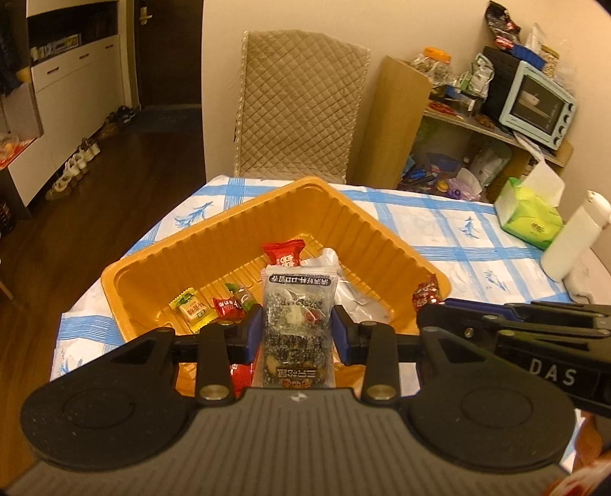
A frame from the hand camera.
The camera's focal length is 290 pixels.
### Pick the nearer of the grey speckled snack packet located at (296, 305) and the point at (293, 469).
The point at (293, 469).

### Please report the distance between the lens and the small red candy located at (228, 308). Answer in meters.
0.259 m.

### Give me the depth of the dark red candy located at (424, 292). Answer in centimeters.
16.1 cm.

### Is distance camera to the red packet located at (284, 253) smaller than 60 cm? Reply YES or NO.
YES.

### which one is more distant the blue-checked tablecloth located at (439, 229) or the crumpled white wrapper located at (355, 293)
The blue-checked tablecloth.

